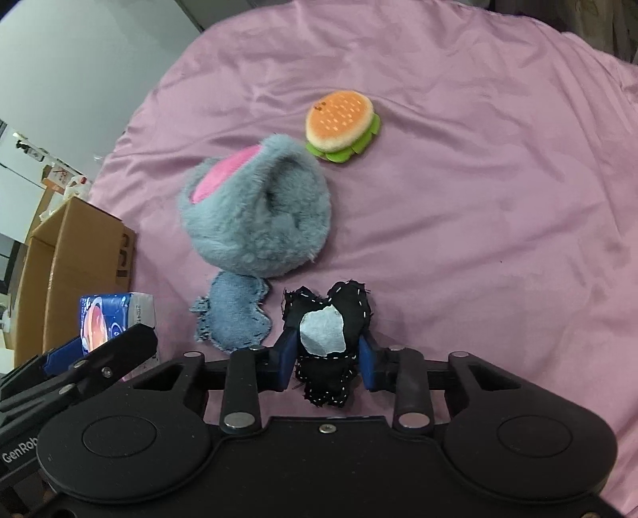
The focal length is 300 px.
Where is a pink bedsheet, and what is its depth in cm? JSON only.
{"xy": [486, 222], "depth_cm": 16.3}
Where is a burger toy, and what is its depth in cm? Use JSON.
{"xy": [342, 123], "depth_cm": 19.7}
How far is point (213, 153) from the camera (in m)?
0.262
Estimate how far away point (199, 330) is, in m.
0.206
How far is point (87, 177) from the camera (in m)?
0.925
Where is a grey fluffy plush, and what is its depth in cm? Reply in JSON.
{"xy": [264, 222], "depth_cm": 15.5}
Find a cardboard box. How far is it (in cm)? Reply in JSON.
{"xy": [80, 250], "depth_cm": 21.0}
